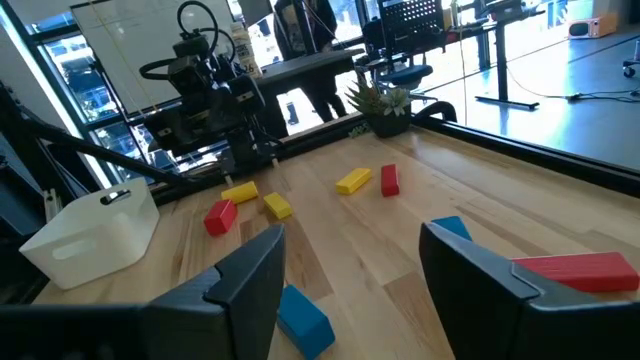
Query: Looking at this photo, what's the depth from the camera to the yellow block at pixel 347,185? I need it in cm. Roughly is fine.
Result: Its depth is about 51 centimeters.
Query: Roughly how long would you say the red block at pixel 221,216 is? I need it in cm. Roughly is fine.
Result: My estimate is 7 centimeters.
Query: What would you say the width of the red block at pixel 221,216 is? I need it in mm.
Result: 41 millimeters, roughly.
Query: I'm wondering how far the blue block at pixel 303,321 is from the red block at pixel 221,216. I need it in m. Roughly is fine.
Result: It comes to 0.28 meters.
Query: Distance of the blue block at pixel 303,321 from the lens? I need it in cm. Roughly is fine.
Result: The depth is 27 centimeters.
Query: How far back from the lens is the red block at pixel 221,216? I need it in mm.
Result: It's about 498 millimeters away.
